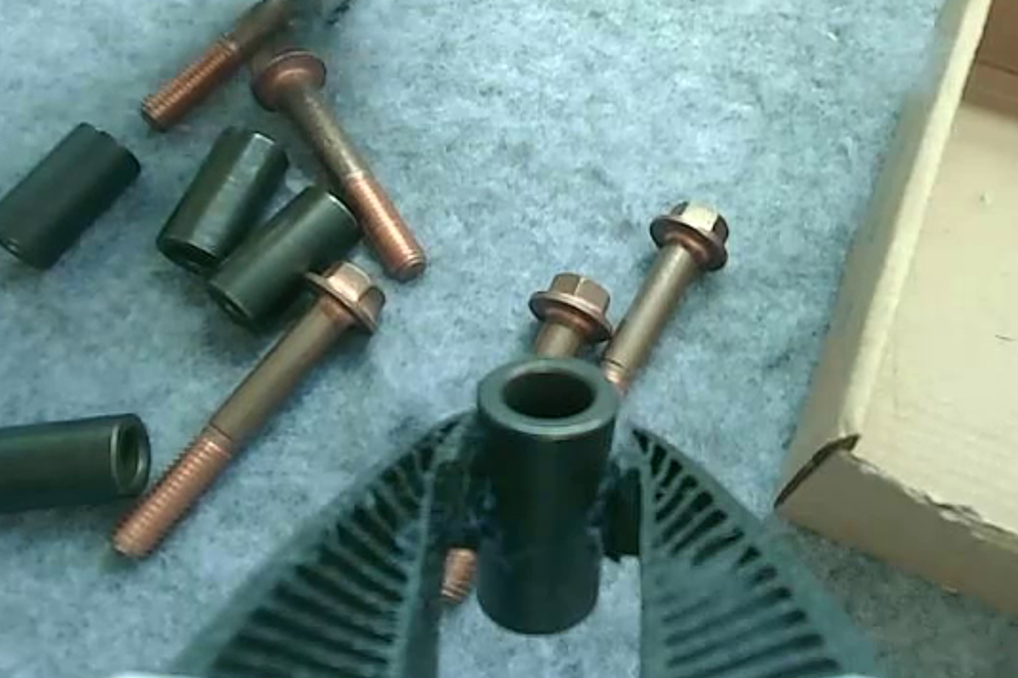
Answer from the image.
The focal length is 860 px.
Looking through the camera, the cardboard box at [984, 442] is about 19.6 centimeters away.
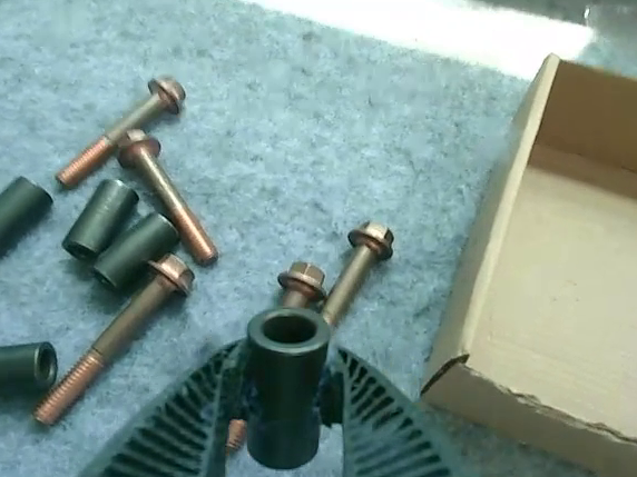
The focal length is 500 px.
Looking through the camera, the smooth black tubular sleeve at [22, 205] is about 21.1 centimeters away.
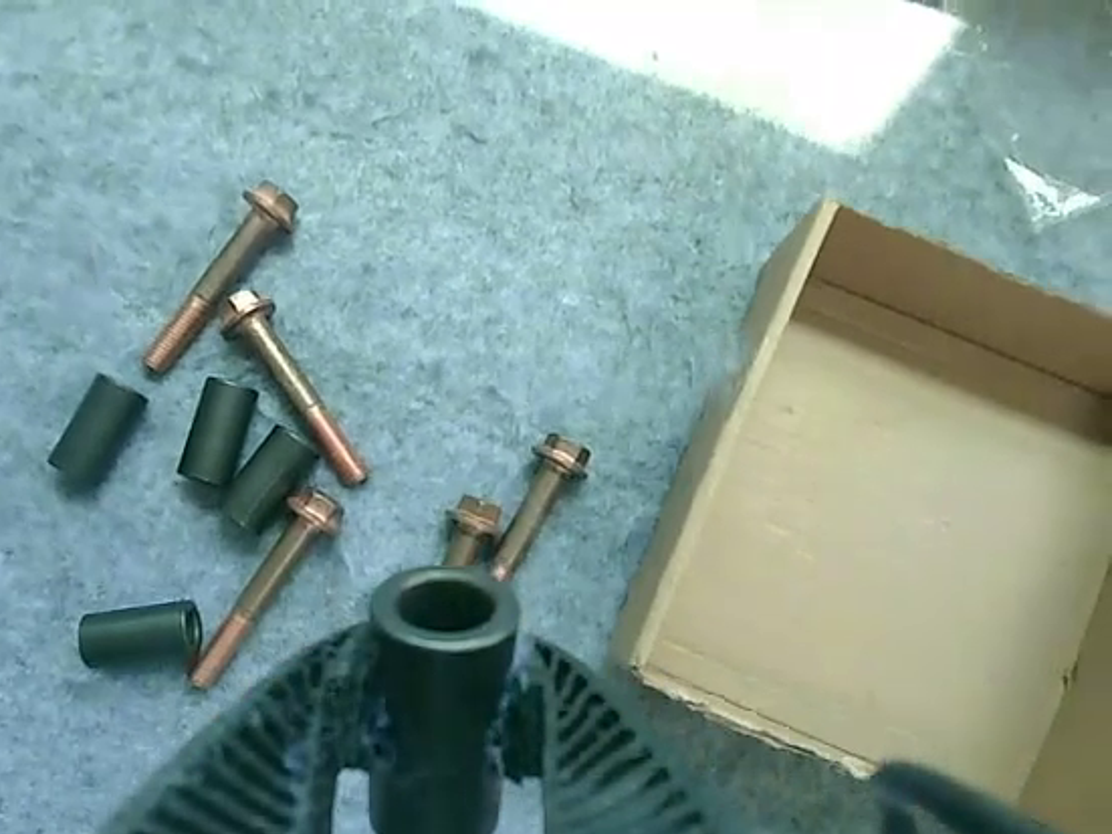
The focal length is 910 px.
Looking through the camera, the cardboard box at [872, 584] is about 30.8 centimeters away.
